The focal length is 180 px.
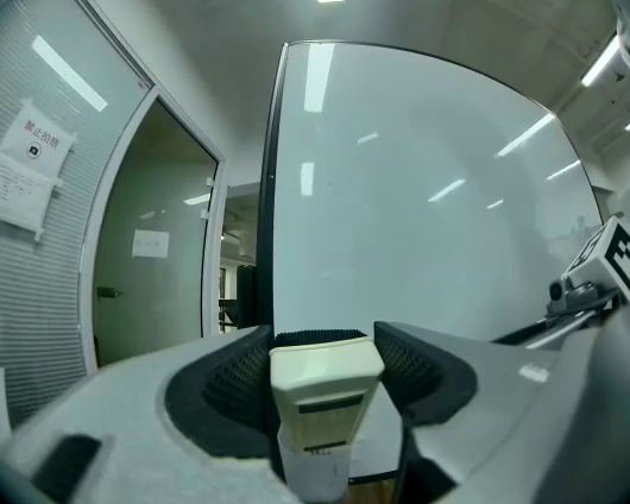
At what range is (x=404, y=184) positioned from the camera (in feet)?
0.711

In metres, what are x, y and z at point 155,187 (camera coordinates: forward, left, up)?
(0.955, 1.113, 0.435)

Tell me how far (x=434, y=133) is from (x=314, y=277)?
0.305 metres

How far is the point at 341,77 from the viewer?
0.838 feet

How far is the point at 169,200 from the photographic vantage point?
1112 mm

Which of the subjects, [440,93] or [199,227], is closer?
[440,93]

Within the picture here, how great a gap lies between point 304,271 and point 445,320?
0.186 metres

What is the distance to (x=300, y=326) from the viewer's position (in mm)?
191

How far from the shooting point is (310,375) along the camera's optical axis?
0.064 m

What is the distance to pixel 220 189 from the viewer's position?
1.540 meters

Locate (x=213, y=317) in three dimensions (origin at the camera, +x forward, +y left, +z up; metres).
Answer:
(1.364, 0.856, -0.567)

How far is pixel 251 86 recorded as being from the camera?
123.3cm

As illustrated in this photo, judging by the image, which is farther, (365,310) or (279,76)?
(279,76)

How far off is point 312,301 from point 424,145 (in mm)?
284

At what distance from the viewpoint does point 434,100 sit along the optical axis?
246 mm

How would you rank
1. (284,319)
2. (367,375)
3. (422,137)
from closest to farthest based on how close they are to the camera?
1. (367,375)
2. (284,319)
3. (422,137)

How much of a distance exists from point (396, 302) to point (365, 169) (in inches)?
6.85

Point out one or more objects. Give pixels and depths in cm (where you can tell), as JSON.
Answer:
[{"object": "white box", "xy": [317, 474]}, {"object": "eraser", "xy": [325, 380], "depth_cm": 6.3}]
